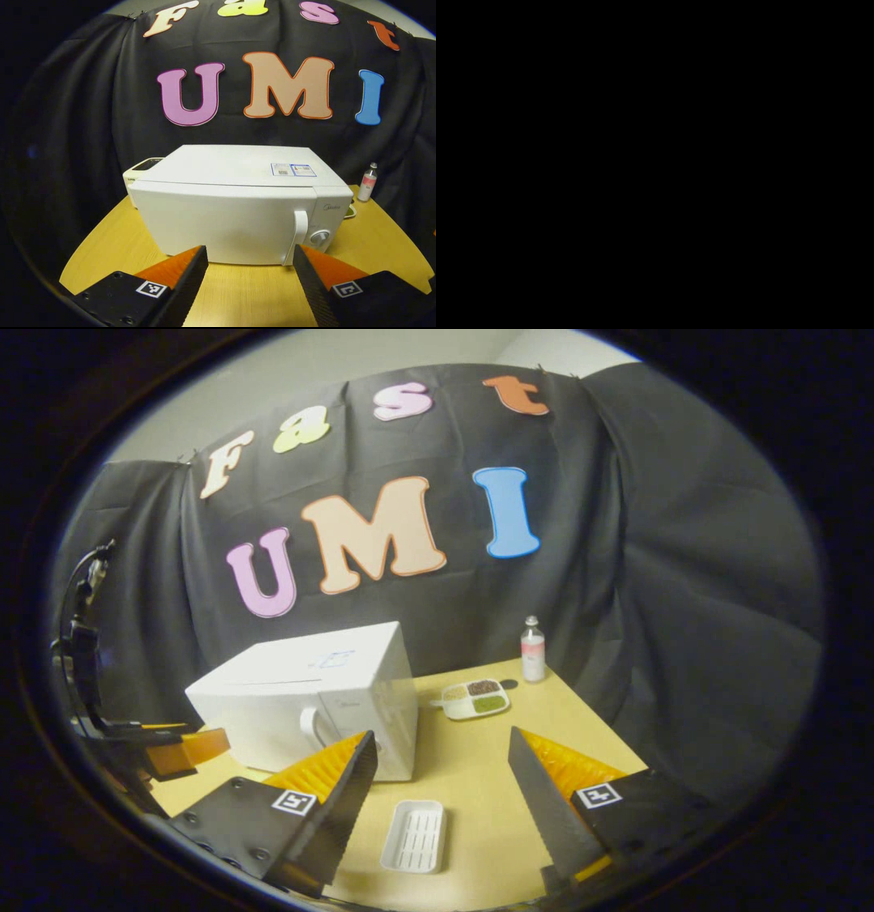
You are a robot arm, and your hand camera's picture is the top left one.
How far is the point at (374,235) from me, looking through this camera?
30.1 centimeters.
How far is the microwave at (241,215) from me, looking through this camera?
24.8 centimeters.
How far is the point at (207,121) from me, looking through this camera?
67.5 centimeters.
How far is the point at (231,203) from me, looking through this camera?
24.2 centimeters.
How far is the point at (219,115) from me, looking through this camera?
65.3 centimeters.
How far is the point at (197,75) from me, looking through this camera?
61.2 centimeters.
